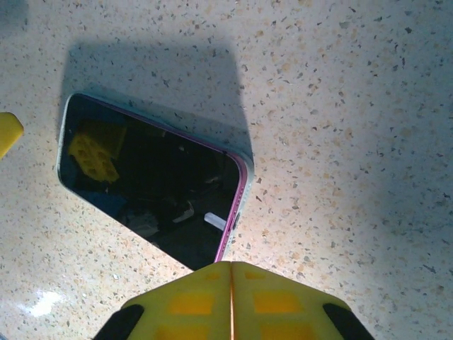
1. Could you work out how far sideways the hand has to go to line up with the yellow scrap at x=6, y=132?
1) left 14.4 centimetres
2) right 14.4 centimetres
1
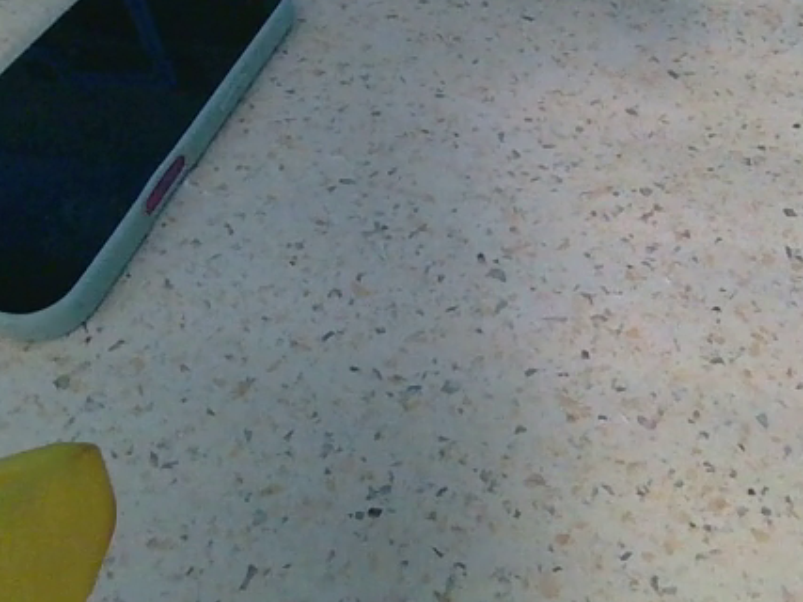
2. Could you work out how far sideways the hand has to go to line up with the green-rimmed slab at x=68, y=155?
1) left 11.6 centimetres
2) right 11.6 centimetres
1
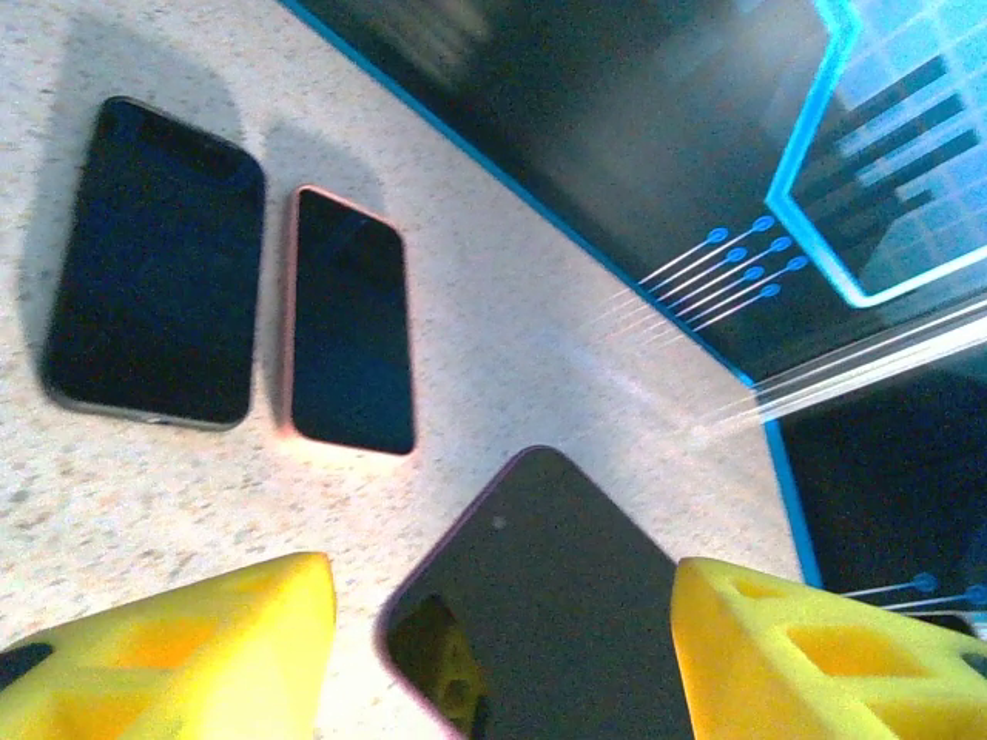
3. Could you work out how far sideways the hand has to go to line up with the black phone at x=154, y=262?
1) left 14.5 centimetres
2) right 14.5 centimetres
1
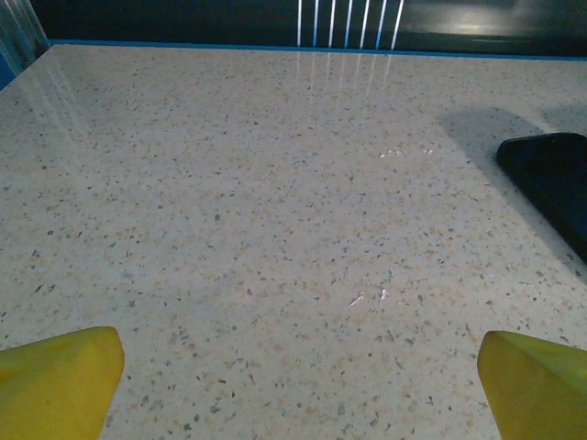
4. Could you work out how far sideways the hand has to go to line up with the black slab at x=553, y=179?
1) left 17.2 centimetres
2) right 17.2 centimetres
2
